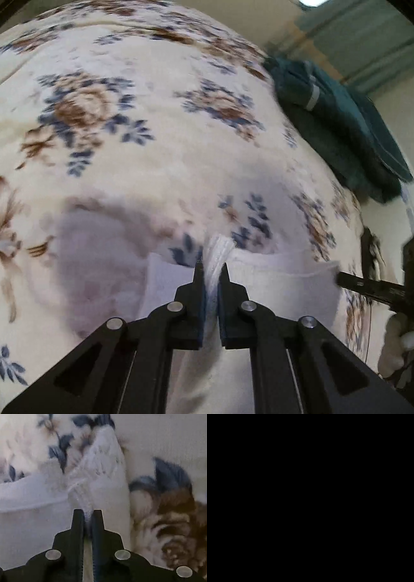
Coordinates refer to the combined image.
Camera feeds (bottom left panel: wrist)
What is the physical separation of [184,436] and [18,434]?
0.833 feet

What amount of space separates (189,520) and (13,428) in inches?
12.04

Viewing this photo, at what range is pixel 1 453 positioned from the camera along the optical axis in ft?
1.013

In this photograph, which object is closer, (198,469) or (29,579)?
(29,579)

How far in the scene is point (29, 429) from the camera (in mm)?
289

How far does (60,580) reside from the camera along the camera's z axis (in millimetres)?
72

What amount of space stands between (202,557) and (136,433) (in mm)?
178

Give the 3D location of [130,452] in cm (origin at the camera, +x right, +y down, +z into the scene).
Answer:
(3.4, -5.6, 24.2)

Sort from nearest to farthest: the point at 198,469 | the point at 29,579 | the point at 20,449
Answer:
the point at 29,579 → the point at 198,469 → the point at 20,449

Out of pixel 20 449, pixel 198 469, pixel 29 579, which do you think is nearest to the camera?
pixel 29 579

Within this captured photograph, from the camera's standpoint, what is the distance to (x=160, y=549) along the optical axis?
233mm

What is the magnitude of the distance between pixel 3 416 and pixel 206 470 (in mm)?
341

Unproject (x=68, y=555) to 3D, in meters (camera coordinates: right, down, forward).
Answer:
(-0.015, 0.026, 0.085)

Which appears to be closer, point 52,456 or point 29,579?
point 29,579

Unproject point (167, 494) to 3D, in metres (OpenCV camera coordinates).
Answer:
(0.077, -0.002, 0.230)

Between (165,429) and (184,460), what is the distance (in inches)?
1.73

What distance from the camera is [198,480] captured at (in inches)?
8.56

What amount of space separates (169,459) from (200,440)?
0.047 metres

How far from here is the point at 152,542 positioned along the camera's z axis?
23.6 cm

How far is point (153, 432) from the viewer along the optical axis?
9.16 inches

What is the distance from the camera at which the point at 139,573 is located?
73 millimetres

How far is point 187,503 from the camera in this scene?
223mm

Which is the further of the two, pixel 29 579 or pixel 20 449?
pixel 20 449
